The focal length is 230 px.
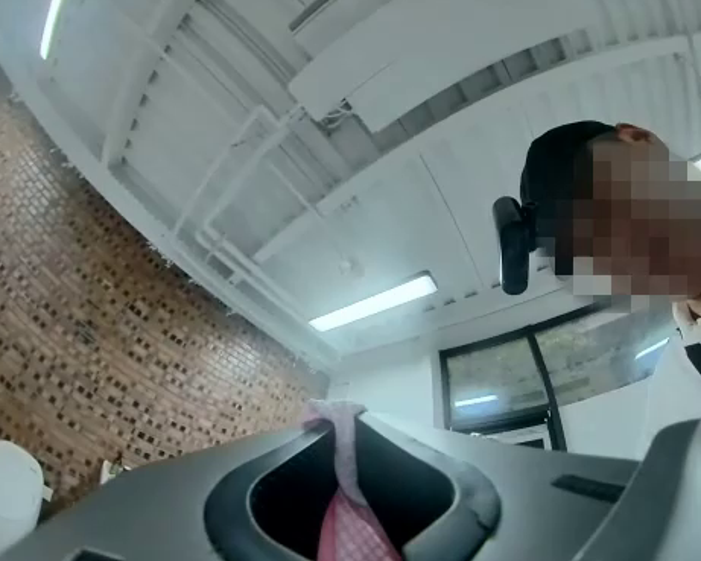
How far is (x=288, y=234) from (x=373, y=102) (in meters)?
1.073

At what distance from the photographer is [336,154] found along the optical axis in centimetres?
145.5

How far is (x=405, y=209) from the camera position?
163.8cm

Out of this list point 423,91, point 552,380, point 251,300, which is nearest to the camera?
point 423,91

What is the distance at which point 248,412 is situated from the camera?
1783mm

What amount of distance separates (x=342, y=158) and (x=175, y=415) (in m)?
2.231

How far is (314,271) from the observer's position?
2168mm

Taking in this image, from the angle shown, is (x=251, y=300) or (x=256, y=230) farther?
(x=251, y=300)

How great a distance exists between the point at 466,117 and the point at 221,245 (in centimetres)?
192.0

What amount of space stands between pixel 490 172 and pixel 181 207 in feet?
8.602

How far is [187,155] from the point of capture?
1556 millimetres

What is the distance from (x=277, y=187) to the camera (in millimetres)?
1677

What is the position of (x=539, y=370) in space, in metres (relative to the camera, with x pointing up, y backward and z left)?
(-0.751, -1.561, -1.639)

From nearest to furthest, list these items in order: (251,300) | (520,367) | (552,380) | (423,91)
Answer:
(423,91)
(552,380)
(520,367)
(251,300)

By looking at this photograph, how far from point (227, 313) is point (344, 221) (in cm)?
139.2

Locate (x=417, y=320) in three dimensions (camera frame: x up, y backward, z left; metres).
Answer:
(-0.417, -2.362, -0.714)

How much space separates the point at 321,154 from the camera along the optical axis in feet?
4.811

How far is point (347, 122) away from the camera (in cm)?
130.3

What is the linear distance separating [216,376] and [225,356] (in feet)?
0.649

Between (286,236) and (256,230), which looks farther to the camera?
(256,230)

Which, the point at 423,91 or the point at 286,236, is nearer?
the point at 423,91

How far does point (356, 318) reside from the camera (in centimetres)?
186.7

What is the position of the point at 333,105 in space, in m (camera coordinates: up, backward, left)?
(0.850, -0.977, 0.081)
